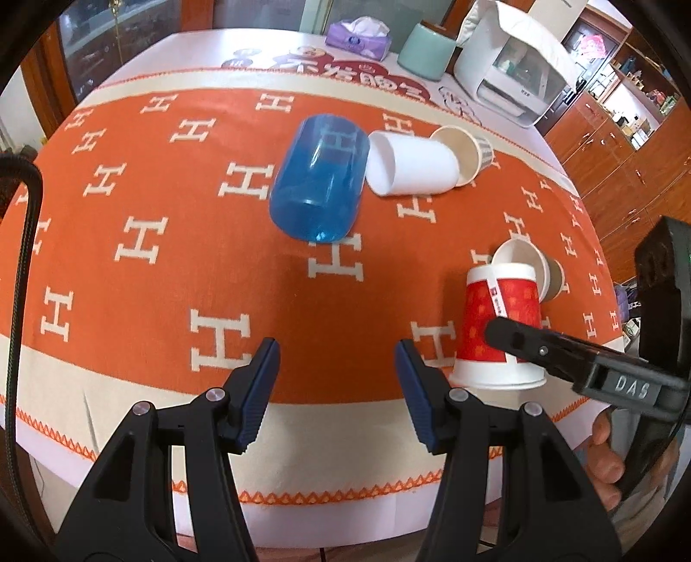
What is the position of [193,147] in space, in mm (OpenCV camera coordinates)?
(-161, -138, 240)

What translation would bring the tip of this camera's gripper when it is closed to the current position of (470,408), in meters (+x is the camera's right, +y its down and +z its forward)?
(0.043, 0.010, -0.060)

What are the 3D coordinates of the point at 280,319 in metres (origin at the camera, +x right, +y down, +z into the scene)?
(-0.043, 0.036, 0.194)

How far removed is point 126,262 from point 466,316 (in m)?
0.27

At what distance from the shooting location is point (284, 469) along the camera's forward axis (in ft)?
0.49

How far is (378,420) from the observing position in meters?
0.18

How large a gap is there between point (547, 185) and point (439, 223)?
1.247 feet

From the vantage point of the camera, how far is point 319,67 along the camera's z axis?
14.96 inches

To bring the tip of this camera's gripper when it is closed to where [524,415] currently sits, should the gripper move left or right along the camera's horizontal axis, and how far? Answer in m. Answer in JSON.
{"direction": "right", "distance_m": 0.062}

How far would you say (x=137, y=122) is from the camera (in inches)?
9.35

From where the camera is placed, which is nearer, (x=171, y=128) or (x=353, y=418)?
(x=353, y=418)

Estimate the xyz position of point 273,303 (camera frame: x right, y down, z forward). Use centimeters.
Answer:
(-5.0, 2.4, 19.8)

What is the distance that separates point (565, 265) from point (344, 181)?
15.86 inches

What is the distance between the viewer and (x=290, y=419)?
0.17 m

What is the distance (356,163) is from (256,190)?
9.7 centimetres

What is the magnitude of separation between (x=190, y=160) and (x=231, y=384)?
0.805 ft

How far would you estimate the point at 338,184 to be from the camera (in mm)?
198

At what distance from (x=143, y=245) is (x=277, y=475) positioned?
21.6 centimetres

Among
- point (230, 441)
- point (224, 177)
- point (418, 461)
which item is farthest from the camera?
point (224, 177)

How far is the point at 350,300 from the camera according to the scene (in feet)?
0.70

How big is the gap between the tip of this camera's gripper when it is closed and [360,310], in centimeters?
8.4

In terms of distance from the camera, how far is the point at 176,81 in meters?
0.29

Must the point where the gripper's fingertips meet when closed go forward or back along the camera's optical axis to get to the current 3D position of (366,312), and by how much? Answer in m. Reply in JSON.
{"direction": "forward", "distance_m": 0.083}

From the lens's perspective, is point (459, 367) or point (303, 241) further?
point (303, 241)

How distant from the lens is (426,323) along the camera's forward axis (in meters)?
0.22

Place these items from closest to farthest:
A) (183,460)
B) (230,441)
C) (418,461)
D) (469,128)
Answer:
(230,441), (183,460), (418,461), (469,128)

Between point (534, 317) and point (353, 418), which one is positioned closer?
point (534, 317)
